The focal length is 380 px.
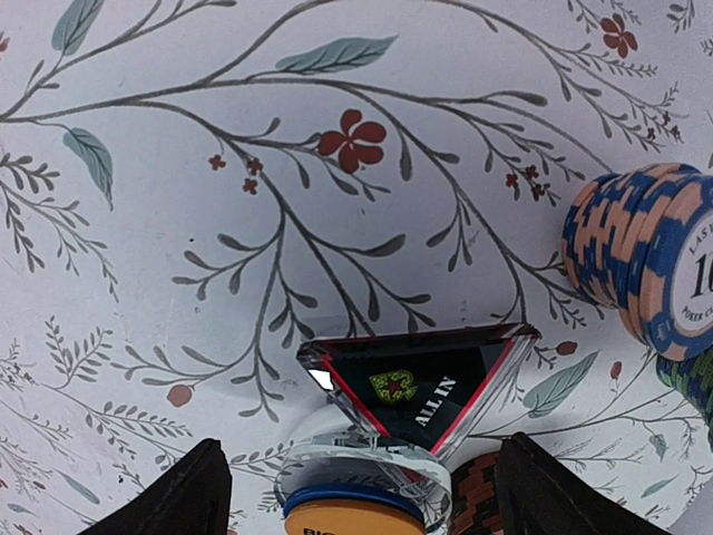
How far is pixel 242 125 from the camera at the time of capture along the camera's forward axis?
0.087 metres

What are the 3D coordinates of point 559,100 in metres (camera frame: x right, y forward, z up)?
(0.056, 0.088, 0.045)

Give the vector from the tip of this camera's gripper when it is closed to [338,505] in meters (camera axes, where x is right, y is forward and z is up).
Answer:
(-0.007, 0.004, -0.019)

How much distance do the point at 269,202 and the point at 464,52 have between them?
0.207 feet

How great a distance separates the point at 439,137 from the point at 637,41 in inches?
3.08

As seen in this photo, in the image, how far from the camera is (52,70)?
7.6 centimetres

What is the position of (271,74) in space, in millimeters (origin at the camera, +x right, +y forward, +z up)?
(-21, 83, 47)

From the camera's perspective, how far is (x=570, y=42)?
0.083 meters

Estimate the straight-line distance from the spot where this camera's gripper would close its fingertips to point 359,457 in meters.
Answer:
0.010

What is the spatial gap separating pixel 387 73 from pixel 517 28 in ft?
0.129

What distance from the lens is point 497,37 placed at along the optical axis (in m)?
0.083

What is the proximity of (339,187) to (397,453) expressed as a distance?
0.254ft

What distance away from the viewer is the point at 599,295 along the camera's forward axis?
8.8cm

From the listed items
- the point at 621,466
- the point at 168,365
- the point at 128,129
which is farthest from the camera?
the point at 621,466

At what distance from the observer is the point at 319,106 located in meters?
0.087

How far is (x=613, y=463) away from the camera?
5.35 inches

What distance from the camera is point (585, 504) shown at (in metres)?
0.054

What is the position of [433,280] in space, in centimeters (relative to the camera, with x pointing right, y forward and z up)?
(2.0, 10.2, -0.4)

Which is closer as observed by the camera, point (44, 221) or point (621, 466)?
point (44, 221)

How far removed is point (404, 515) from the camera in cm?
9.9

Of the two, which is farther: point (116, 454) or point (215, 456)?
point (116, 454)

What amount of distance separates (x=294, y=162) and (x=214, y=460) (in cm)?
8.0

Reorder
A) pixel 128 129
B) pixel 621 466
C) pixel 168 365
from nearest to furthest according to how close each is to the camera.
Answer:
pixel 128 129 < pixel 168 365 < pixel 621 466

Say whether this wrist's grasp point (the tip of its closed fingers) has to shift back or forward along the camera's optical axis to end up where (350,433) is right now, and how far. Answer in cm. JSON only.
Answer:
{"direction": "forward", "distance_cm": 1.8}

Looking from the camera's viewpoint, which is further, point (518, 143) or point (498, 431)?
point (498, 431)

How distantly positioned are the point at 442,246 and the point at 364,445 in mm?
62

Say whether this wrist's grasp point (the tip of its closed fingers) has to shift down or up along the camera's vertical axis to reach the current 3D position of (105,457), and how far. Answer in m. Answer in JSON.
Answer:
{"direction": "down", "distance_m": 0.026}
